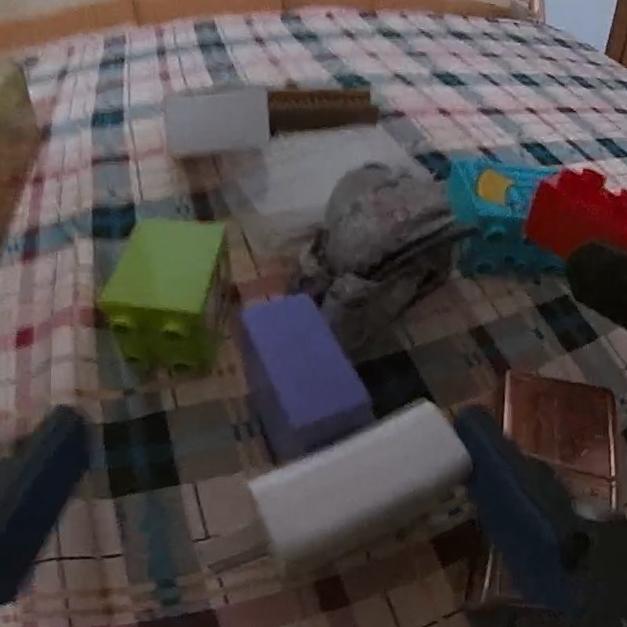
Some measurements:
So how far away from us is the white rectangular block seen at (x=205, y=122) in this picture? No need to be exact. ~7 in
